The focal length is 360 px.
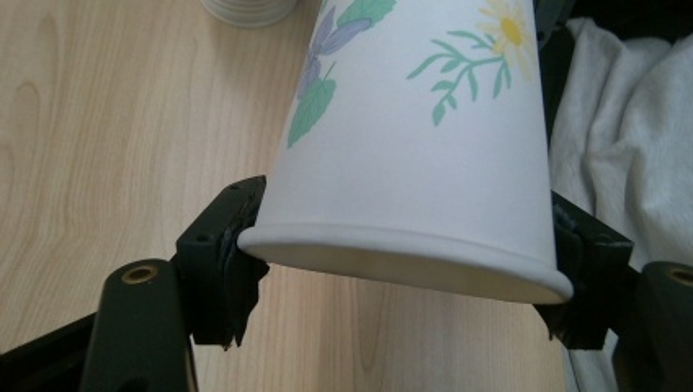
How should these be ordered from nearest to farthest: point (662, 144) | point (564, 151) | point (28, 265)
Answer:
point (28, 265), point (662, 144), point (564, 151)

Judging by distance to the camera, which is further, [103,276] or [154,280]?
[103,276]

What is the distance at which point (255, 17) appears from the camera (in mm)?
245

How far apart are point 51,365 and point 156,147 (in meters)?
0.183

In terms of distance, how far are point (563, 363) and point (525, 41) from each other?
223 mm

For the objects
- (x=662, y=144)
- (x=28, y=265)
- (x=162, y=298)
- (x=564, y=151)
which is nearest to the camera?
(x=162, y=298)

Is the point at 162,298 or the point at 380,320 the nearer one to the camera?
the point at 162,298

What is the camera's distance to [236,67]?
243 mm

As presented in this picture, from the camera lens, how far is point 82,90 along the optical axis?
0.224 m

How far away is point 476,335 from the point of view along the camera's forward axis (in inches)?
8.56

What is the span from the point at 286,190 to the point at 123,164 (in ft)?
0.633

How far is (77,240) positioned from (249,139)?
113 millimetres

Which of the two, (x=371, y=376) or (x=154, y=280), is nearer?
(x=154, y=280)

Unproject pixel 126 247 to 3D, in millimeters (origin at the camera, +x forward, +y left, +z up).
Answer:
(203, 127, -30)

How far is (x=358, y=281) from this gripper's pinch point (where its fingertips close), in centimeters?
11.6

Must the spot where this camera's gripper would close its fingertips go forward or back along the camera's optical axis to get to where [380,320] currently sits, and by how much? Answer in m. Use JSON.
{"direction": "forward", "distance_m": 0.100}

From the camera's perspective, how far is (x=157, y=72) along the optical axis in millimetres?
235

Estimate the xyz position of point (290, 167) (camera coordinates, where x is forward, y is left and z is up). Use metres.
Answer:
(0.072, 0.011, 0.006)

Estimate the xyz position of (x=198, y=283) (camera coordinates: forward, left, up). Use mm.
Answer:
(72, 30, -18)

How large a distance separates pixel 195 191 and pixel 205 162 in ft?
0.065

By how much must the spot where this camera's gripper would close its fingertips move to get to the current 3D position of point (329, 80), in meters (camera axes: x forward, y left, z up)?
(-0.039, 0.013, 0.026)

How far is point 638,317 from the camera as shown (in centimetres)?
6.7

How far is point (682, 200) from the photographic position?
211 mm

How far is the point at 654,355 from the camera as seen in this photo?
0.203 ft

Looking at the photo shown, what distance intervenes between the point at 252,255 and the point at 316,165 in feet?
0.092

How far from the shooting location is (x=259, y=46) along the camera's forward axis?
25.0 cm

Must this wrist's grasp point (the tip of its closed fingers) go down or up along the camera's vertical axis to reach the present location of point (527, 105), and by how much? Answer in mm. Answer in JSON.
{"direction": "up", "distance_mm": 20}
